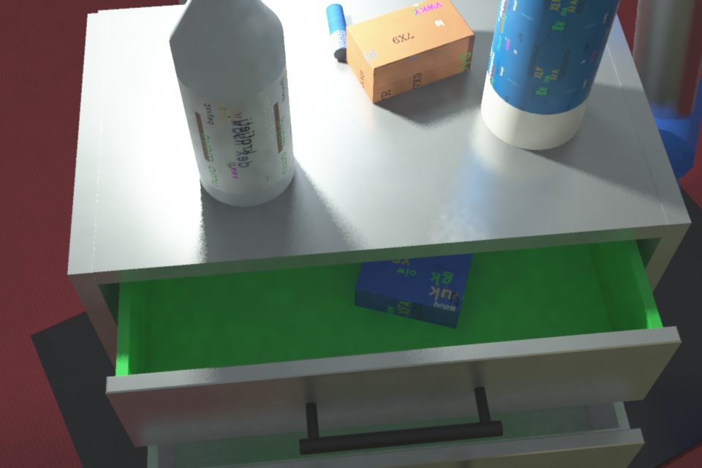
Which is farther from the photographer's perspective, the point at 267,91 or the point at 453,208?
the point at 453,208

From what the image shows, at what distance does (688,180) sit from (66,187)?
4.869ft

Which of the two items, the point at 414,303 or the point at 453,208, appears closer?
the point at 453,208

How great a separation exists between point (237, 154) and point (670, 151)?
0.659m

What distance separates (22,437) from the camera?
187.6 centimetres

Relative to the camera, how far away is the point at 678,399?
1.106m

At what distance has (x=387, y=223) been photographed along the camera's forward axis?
65.1 centimetres

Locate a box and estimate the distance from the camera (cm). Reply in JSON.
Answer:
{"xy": [409, 48], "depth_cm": 68.9}

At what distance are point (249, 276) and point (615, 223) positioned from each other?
0.293m

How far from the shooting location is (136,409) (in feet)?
2.060

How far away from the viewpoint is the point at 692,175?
2236mm

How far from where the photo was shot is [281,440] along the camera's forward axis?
810mm

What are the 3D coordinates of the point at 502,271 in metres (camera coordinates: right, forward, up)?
(0.125, 0.765, -0.031)

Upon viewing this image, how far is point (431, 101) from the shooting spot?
28.04 inches

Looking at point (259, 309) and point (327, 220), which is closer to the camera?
point (327, 220)

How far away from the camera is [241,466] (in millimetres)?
697

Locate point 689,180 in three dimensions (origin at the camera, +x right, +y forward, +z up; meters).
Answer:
(0.812, 2.227, 0.129)

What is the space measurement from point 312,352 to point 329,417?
2.66 inches
